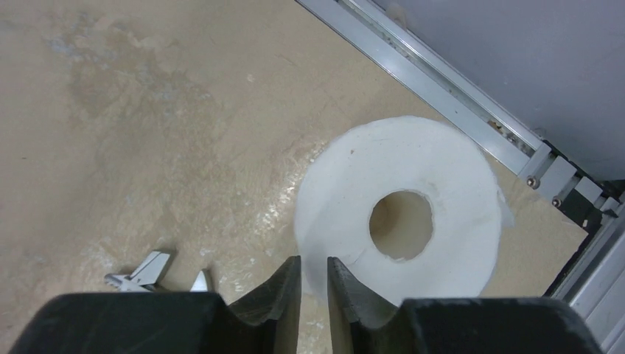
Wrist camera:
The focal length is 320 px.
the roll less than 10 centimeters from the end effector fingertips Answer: Yes
